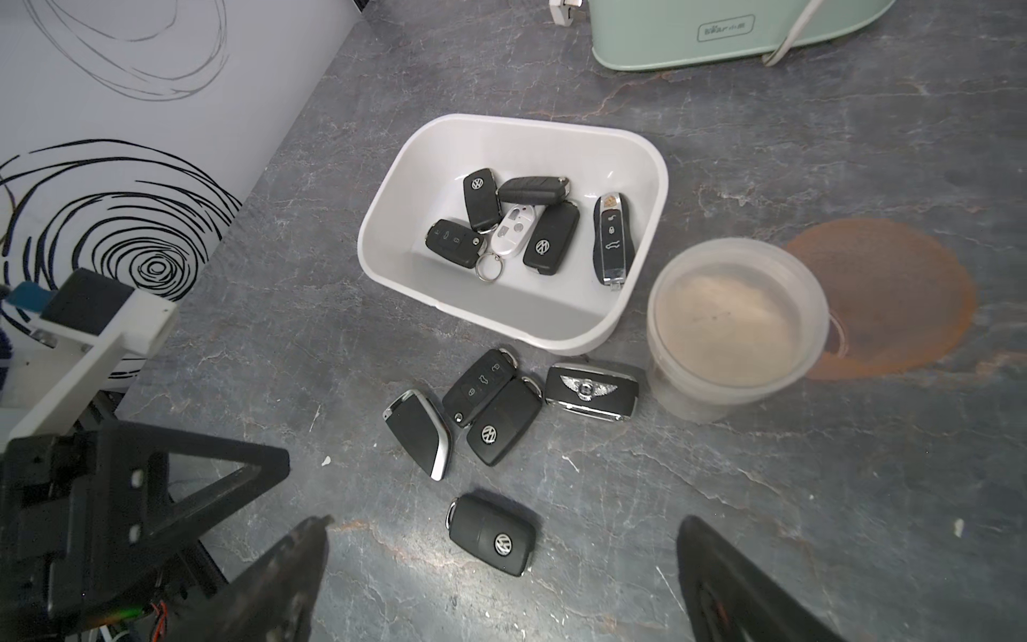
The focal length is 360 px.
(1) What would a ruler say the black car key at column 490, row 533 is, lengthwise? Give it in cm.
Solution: 6.7 centimeters
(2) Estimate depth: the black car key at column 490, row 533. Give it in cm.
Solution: 25.7 centimeters
